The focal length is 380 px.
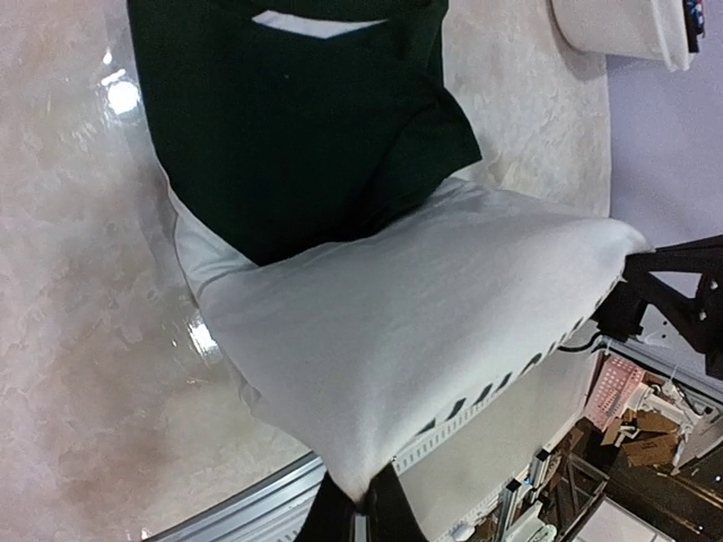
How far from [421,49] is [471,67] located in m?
0.090

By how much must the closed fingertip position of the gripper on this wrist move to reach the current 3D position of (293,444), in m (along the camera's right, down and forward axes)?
(-0.063, 0.119, 0.246)

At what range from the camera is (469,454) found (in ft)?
1.803

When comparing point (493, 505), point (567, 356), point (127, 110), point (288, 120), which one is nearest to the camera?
point (127, 110)

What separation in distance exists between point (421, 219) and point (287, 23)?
0.555 feet

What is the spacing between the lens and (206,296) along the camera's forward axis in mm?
225

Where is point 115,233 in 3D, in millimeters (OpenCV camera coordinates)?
(-152, -20, 208)

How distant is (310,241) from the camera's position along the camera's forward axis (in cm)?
27.3

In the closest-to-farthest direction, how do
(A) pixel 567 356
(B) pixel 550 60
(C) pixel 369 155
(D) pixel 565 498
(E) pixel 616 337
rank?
(C) pixel 369 155 → (B) pixel 550 60 → (E) pixel 616 337 → (A) pixel 567 356 → (D) pixel 565 498

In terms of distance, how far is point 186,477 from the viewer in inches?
11.17

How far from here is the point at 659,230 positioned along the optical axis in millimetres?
564

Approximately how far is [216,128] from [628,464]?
216.33 inches

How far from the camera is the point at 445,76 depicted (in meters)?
0.311

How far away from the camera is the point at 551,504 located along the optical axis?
2.688m

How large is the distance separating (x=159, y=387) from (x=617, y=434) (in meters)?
5.036

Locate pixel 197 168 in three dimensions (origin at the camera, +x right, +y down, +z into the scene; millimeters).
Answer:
(-94, -57, 207)

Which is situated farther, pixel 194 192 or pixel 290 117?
pixel 290 117

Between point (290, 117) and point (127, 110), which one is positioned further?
point (290, 117)

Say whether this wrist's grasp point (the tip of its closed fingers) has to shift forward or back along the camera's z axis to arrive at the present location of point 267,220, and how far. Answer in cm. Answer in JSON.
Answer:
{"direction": "forward", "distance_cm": 15.5}

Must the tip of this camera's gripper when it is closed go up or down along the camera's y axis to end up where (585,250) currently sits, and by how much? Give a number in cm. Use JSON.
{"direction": "up", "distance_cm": 6.1}

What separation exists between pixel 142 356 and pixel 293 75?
0.219 meters

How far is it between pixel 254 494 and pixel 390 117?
370 mm

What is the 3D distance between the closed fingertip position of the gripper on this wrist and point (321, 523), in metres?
0.034

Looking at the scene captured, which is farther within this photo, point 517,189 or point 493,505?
point 493,505

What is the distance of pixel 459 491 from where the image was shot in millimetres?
587

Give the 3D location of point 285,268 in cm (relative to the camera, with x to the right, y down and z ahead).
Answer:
(-4.7, 0.2, 24.1)

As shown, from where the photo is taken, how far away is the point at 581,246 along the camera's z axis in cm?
17.3
